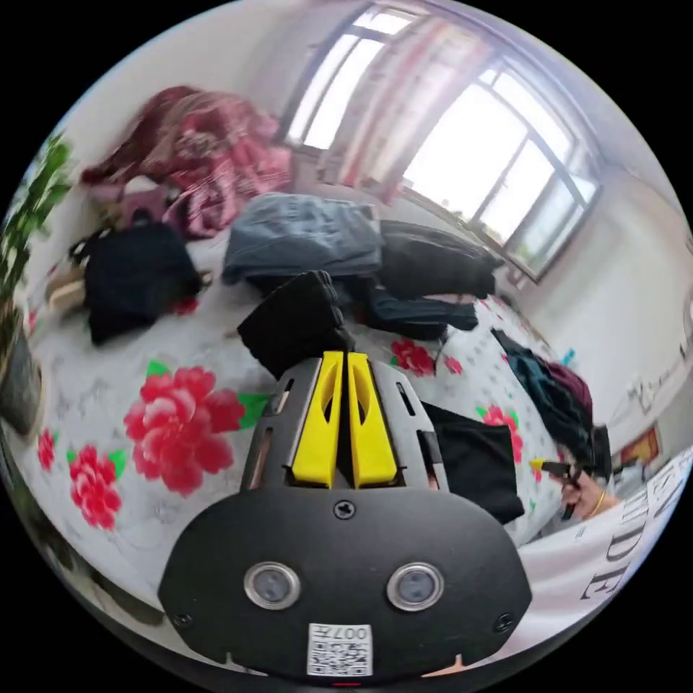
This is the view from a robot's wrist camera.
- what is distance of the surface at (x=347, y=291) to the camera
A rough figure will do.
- 44 cm
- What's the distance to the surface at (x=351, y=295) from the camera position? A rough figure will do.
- 45 cm
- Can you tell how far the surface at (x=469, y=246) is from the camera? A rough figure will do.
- 47 cm
